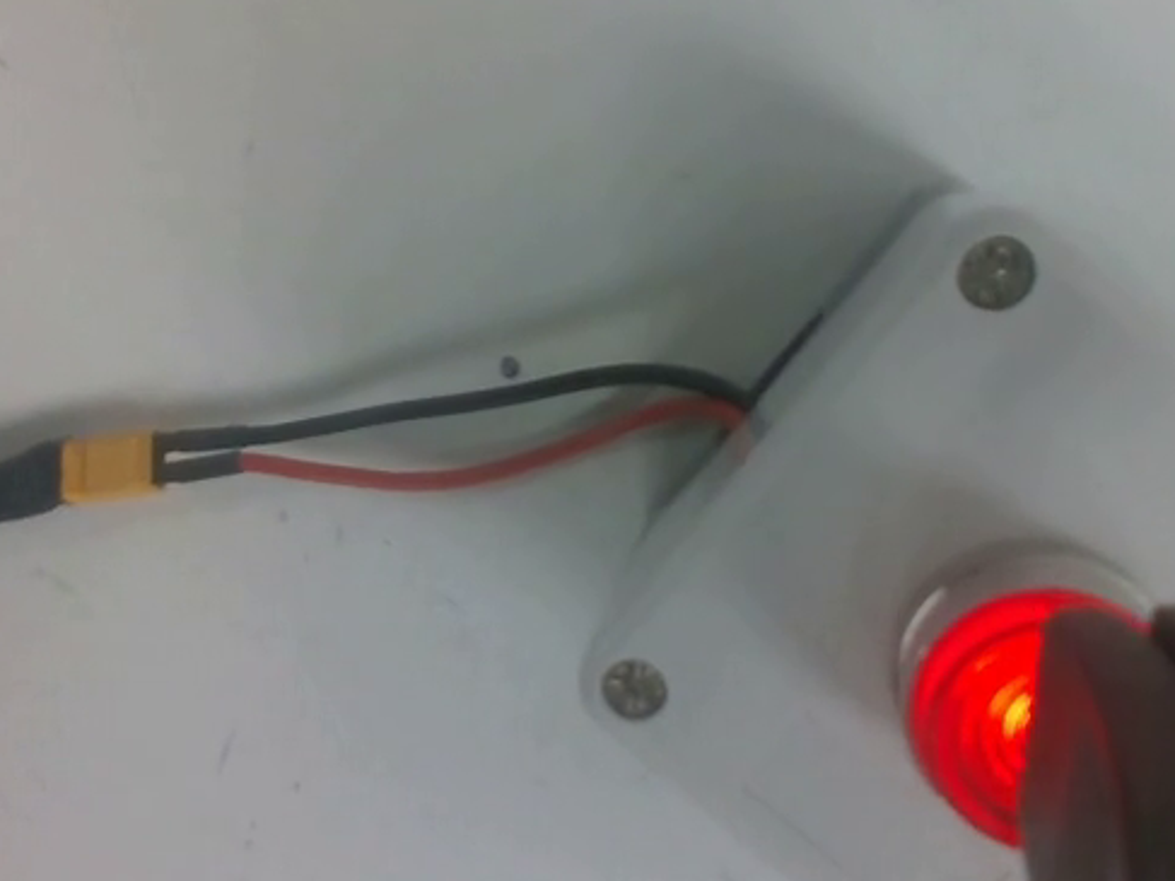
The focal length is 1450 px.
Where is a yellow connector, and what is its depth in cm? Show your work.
Position in the image: (109, 474)
Edges: (61, 473), (149, 463)
Size in the image = √((149 - 61)² + (473 - 463)²) = 89 px
True size ≈ 1.5 cm
Depth = focal length × true size / size in the image = 1450 × 1.5 / 89 = 24.4 cm
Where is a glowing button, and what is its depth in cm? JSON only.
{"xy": [983, 706], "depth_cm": 14.1}
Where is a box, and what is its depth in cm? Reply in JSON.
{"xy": [787, 551], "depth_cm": 15.7}
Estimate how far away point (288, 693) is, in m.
0.247
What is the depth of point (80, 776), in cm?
25.7
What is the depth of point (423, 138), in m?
0.223
